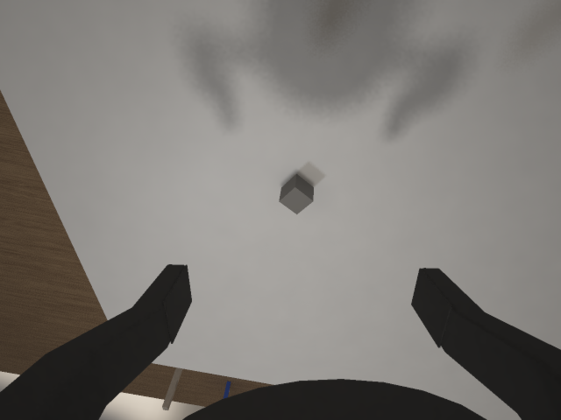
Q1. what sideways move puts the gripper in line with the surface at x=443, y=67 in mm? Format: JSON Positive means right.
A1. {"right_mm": 94}

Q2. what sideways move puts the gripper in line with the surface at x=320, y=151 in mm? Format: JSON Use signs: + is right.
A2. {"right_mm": 21}

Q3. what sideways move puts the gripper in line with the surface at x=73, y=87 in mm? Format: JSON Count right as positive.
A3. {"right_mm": -169}

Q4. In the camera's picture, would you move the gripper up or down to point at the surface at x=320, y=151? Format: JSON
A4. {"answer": "up"}

